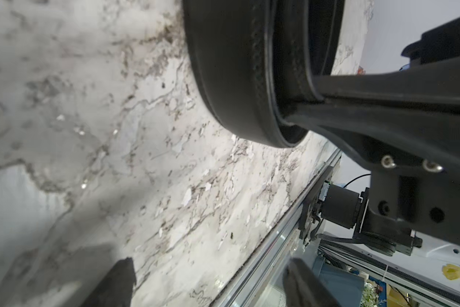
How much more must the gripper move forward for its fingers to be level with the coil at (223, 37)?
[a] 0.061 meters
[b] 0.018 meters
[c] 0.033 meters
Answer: [c] 0.033 meters
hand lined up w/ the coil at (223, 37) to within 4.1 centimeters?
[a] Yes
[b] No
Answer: [b] No
